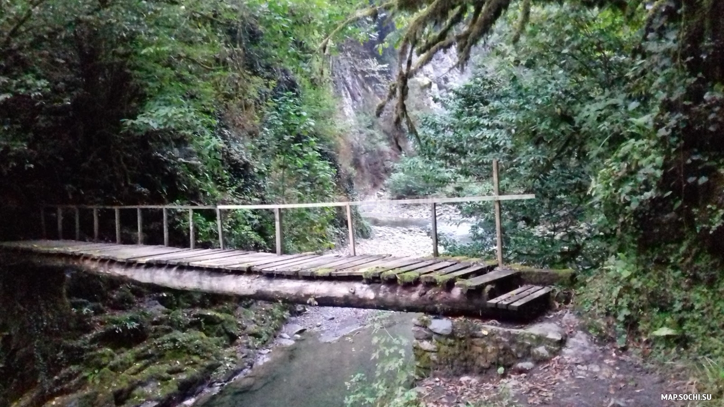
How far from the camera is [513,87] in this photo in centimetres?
690

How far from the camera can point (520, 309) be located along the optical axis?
3.90m

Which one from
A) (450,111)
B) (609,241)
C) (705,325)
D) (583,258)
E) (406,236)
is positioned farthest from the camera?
(406,236)

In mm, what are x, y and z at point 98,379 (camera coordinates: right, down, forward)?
(-3896, 2612, 7102)

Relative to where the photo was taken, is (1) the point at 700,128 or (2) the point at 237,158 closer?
(1) the point at 700,128

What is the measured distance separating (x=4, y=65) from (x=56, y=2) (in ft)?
3.66

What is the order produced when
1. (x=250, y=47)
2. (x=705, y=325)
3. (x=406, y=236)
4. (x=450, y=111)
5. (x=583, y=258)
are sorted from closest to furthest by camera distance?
(x=705, y=325) < (x=583, y=258) < (x=450, y=111) < (x=250, y=47) < (x=406, y=236)

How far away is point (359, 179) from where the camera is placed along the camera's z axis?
2264 cm

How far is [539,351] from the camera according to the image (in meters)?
4.32

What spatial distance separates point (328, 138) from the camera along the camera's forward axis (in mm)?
16797

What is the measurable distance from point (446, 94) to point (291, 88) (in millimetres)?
6638

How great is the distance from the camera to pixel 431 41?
6.05 metres

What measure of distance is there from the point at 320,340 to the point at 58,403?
4.42 m

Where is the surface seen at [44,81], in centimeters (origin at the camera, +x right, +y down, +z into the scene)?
(-439, -169, 662)

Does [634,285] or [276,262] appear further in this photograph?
[276,262]

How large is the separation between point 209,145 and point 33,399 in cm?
448

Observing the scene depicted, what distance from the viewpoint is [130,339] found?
320 inches

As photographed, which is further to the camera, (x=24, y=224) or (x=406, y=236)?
(x=406, y=236)

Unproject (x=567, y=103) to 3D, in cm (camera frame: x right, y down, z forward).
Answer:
(261, -126, 609)

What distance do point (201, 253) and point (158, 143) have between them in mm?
3618

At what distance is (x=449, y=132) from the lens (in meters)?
7.93

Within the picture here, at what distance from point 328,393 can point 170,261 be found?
10.2 ft

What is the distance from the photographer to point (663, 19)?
4.27 meters
